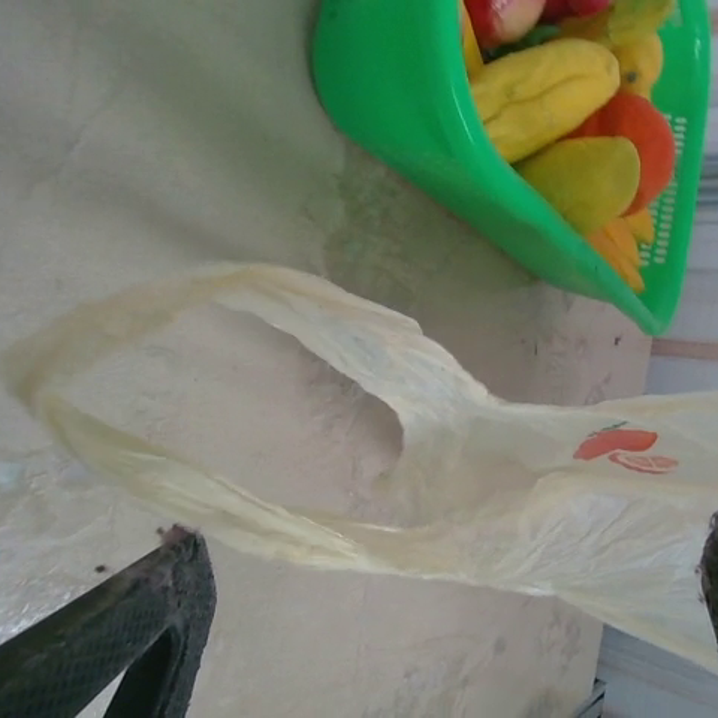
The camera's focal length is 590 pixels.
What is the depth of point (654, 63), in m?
0.370
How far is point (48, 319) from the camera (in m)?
0.183
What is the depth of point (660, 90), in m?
0.496
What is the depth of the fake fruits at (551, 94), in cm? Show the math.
Real size ≈ 4.4 cm
Edge pixels: (528, 47), (569, 130)
Size in pixels = √((569 - 528)² + (130 - 47)²) = 93 px
Distance = focal length · real size / size in pixels = 590 · 4.4 / 93 = 27.9 cm
